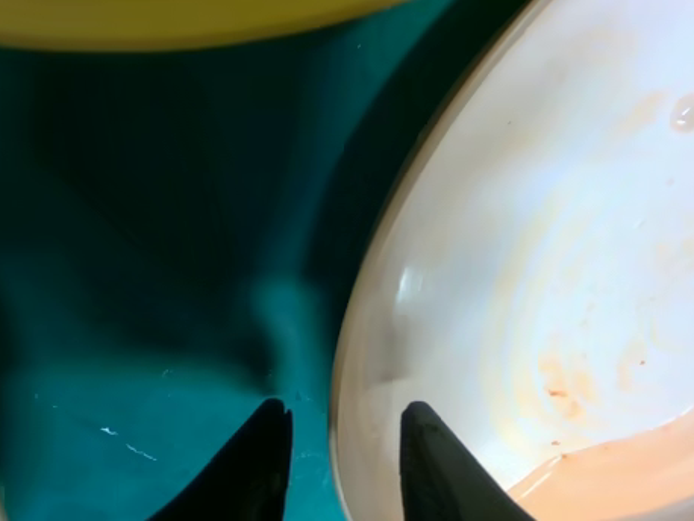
Q: Could you work out the full three-part move from my fingertips to the plate at pixel (617, 203)? Answer in centimeters. Format: JSON Positive means right and down and forward.
A: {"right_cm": 5.2, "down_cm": -3.9, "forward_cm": 1.7}
